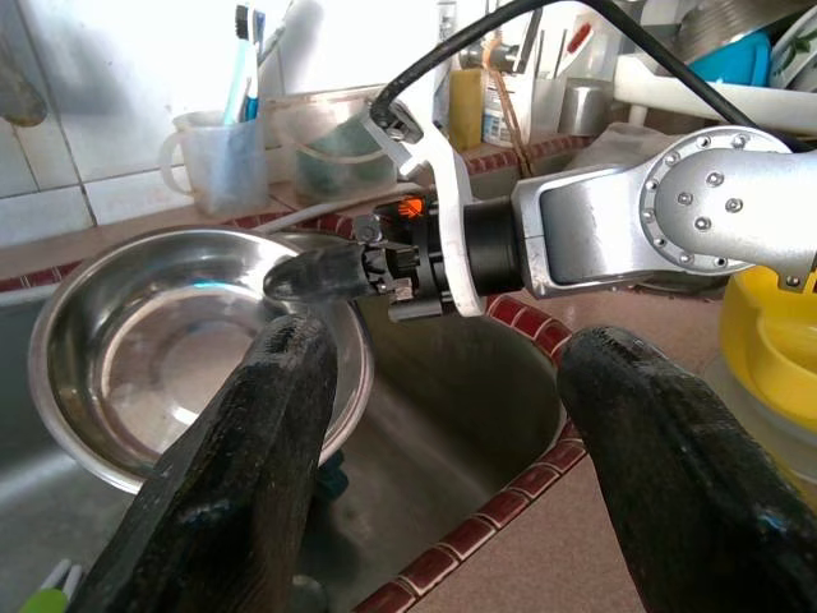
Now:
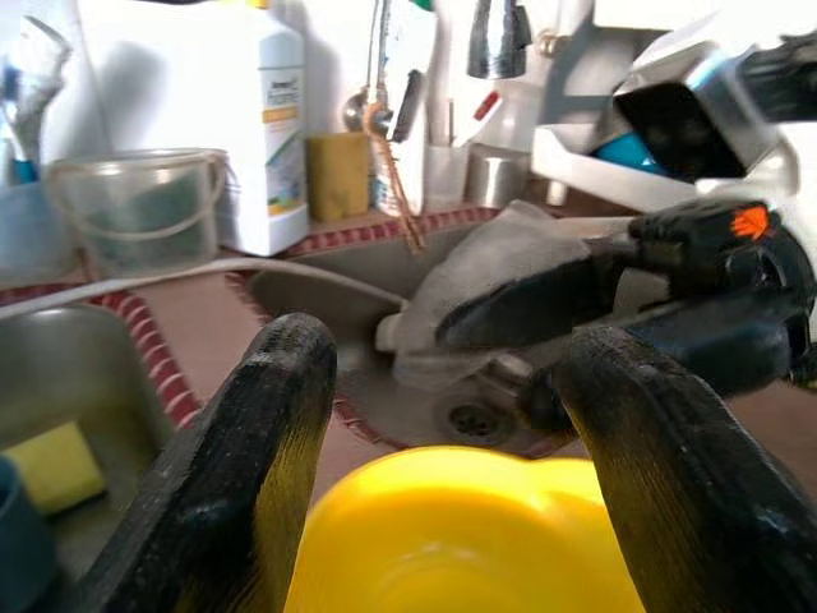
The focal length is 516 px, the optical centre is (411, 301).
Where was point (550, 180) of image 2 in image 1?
[632, 105]
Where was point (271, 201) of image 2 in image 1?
hidden
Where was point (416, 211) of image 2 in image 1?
[526, 140]
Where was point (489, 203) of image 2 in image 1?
[578, 132]
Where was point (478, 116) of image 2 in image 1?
[571, 49]
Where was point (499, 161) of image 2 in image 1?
[587, 91]
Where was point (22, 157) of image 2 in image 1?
[250, 95]
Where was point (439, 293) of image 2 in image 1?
hidden
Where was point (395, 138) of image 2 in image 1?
[518, 70]
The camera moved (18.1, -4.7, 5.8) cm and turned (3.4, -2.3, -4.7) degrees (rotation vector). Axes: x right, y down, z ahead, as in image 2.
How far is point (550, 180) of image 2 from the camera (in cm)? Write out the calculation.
In image 1: (632, 105)
Lens distortion: small
With the camera's turn undone = (632, 105) rotated by (-3.4, 2.3, 4.7) degrees = (666, 155)
Shift in x = 666 - 550 = 116 px
Pixels from centre = 666 - 411 = 255 px
Depth = (focal length × move right - pixels from centre × move ahead) / shift = (516 × 18.1 - 255 × 5.8) / 116 = (9339.6 - 1479) / 116 = 7860.6 / 116 = 67.8 cm
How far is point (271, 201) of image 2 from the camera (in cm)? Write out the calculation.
In image 1: hidden, so can't triangulate
Depth by eye ≈ 45.8 cm
